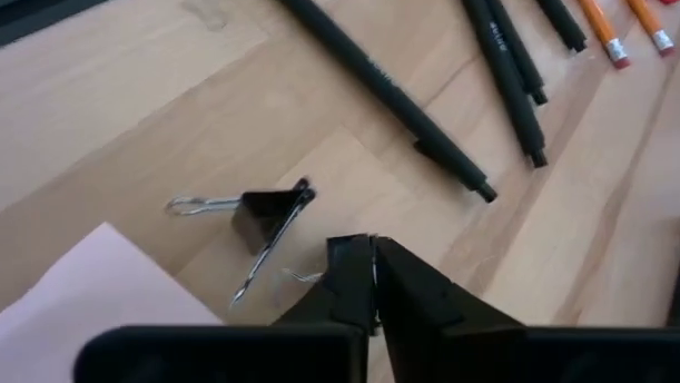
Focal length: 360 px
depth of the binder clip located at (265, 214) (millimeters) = 106
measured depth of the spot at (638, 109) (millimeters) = 237
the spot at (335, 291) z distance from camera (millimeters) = 70
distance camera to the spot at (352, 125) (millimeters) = 154
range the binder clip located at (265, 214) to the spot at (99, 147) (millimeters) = 62
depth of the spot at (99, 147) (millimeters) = 117
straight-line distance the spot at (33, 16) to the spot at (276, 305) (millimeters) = 131
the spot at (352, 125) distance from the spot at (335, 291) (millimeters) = 97
